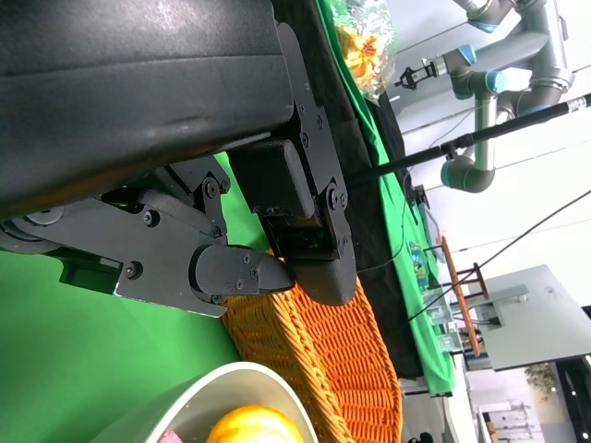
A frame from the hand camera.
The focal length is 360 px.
| pixel [330, 324] depth (from camera) (cm) | 47 |
| lens-to-pixel [513, 329] distance (cm) | 136 |
| distance from camera to pixel [560, 28] (cm) | 137 |
| distance pixel [62, 166] to pixel [330, 324] (cm) | 44 |
| foreground pick, pixel [347, 118] vs pixel [282, 315] | pixel [282, 315] |
| straight-line distance pixel [347, 118] to pixel [560, 28] (cm) | 116 |
